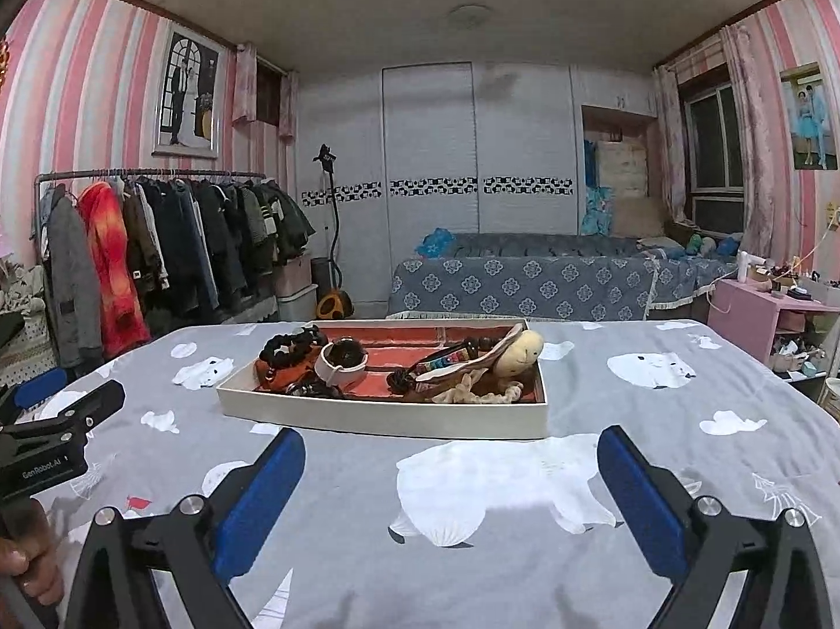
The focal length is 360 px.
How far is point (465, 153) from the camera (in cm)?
321.9
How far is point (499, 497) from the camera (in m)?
0.221
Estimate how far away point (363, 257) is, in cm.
360.3
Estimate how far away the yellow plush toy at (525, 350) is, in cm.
35.4
